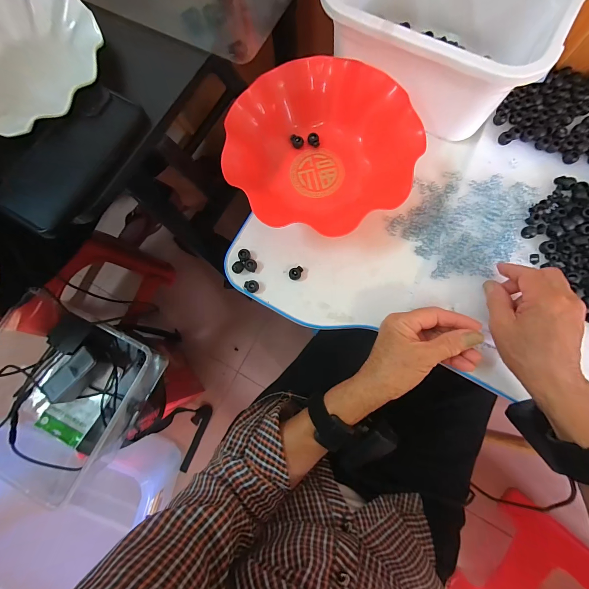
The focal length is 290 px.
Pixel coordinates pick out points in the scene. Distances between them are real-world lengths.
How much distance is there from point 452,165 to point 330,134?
16.8 centimetres

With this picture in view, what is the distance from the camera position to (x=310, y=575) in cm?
26.0

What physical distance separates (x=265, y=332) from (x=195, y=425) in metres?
0.38

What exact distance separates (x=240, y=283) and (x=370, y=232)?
17.9cm

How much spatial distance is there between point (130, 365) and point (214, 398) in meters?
0.38

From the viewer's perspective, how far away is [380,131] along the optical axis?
376 mm

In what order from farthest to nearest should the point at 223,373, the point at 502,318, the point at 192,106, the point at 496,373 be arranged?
the point at 223,373, the point at 192,106, the point at 496,373, the point at 502,318

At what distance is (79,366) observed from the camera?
2.116 ft

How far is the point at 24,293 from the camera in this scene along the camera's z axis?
0.59 m

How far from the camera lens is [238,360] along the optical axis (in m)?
1.00

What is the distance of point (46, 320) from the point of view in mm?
697

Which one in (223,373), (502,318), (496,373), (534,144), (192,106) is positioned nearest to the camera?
(502,318)

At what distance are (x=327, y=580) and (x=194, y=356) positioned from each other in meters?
0.83

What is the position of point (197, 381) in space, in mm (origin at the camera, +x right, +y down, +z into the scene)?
(-323, 292, 978)

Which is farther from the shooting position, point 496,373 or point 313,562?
point 496,373

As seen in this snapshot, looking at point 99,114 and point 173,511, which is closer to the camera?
point 173,511

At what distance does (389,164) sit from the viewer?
1.243ft

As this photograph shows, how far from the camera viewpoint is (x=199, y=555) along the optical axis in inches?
9.38

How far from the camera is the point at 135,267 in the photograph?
0.84 m

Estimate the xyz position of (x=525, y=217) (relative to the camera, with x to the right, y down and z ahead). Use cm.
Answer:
(28.4, -9.5, 36.1)

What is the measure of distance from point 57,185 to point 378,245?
0.36 metres

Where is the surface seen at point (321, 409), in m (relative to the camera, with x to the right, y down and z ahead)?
(0.029, 0.123, 0.315)
